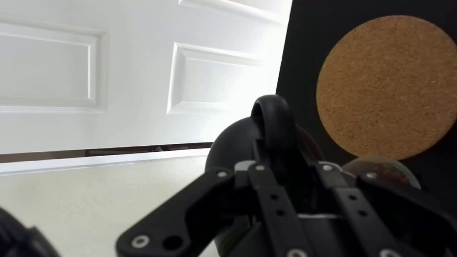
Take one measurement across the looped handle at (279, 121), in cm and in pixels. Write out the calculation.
Actual size ~ 2.0 cm
Opposite edges: (264, 129), (292, 115)
Size in pixels = sqrt((292 - 264)**2 + (129 - 115)**2) = 31 px
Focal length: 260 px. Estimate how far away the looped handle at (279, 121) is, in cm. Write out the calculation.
Distance = focal length * actual size / size in pixels = 260 * 2.0 / 31 = 16.8 cm
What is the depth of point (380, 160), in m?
0.326
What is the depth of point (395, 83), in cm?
32.6
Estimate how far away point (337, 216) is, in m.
0.095
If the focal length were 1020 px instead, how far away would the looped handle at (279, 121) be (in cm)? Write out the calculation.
Distance = focal length * actual size / size in pixels = 1020 * 2.0 / 31 = 65.8 cm
